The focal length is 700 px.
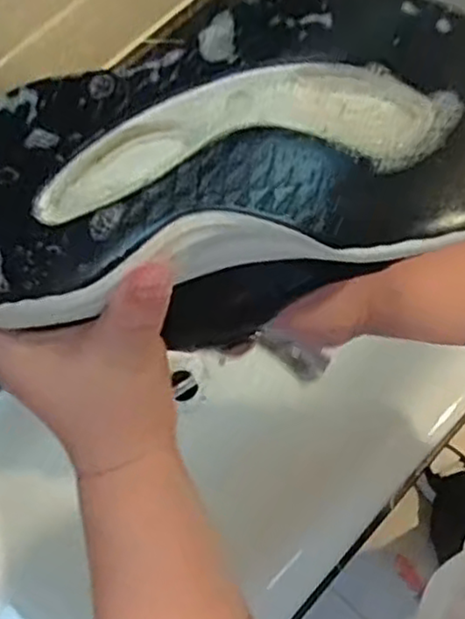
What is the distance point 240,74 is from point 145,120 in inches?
1.47

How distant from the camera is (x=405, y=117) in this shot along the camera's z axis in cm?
25.3

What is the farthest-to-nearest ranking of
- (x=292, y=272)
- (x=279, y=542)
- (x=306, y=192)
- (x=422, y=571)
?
1. (x=422, y=571)
2. (x=279, y=542)
3. (x=292, y=272)
4. (x=306, y=192)

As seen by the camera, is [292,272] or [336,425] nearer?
[292,272]

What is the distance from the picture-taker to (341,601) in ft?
4.174

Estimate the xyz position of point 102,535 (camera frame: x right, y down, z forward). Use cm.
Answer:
(-5.8, 10.1, 30.6)

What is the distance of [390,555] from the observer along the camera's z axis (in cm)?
131.2

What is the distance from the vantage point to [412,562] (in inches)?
51.35

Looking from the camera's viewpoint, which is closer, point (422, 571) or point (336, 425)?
point (336, 425)

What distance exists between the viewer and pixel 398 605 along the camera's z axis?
1.272m

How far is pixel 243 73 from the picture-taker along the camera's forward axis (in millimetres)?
256

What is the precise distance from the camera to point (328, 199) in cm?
24.4

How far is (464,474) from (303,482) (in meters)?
0.738

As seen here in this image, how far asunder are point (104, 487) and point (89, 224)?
120mm

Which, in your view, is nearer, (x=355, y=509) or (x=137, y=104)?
(x=137, y=104)

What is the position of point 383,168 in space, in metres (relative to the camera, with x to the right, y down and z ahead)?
(0.052, -0.048, 0.244)

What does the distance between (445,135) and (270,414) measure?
0.462 meters

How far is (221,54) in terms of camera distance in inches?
10.26

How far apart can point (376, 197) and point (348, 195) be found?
0.034ft

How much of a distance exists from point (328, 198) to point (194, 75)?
6.6 cm

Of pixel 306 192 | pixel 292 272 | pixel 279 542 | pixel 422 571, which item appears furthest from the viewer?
pixel 422 571

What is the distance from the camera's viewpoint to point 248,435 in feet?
2.217

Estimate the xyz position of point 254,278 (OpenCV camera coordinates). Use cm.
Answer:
(0.9, -1.2, 27.6)
